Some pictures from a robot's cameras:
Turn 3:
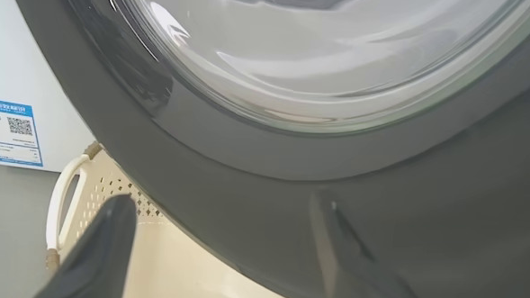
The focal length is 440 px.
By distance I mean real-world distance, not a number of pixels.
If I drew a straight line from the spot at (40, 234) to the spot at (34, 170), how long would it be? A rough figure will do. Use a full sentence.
Between the spot at (40, 234) and the spot at (34, 170), the distance is 100mm.
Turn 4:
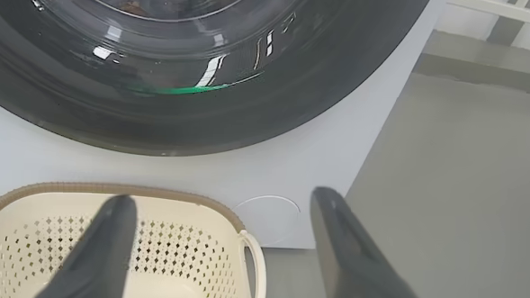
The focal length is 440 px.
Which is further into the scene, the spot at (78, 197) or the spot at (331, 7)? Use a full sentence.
Measured from the camera, the farther of the spot at (78, 197) and the spot at (331, 7) is the spot at (78, 197).
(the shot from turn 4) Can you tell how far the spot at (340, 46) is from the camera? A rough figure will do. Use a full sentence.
The distance between the lens and the spot at (340, 46) is 410mm.
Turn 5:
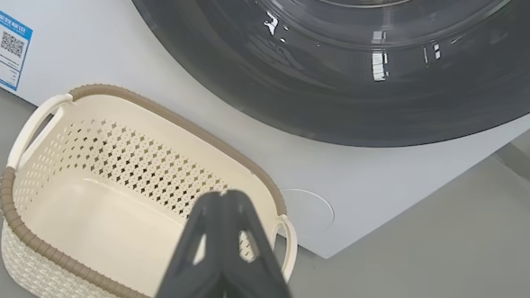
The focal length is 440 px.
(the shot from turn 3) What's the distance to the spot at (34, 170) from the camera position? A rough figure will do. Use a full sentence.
Measured from the camera, the spot at (34, 170) is 570mm away.
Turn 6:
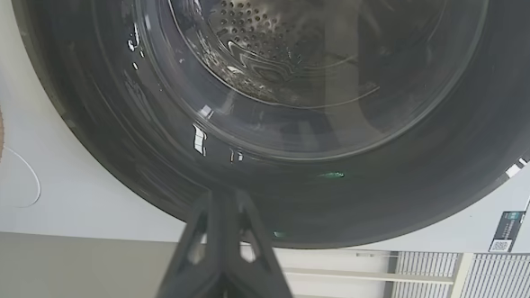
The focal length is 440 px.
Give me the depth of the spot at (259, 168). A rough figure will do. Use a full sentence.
The z-distance from the camera to the spot at (259, 168) is 445mm.
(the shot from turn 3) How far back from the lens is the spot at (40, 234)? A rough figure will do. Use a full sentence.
The z-distance from the camera to the spot at (40, 234) is 514mm.
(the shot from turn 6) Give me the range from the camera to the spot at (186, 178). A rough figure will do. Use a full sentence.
The spot at (186, 178) lies at roughly 440mm from the camera.
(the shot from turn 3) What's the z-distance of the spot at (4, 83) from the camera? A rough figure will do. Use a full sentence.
The depth of the spot at (4, 83) is 449mm.
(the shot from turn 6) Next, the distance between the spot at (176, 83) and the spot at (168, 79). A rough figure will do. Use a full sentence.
The direct distance between the spot at (176, 83) and the spot at (168, 79) works out to 9mm.
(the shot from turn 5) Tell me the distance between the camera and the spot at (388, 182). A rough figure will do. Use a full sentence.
Relative to the camera, the spot at (388, 182) sits at a depth of 560mm.
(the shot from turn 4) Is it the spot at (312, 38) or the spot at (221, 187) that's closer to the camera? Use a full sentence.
Checking the spot at (312, 38) against the spot at (221, 187), the one with less depth is the spot at (312, 38).
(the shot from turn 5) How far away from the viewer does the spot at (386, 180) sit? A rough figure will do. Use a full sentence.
The spot at (386, 180) lies at roughly 558mm from the camera.
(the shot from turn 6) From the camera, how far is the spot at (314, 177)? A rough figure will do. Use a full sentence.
The picture puts the spot at (314, 177) at a depth of 441mm.
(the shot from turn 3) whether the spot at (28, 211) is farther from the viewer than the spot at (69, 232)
yes
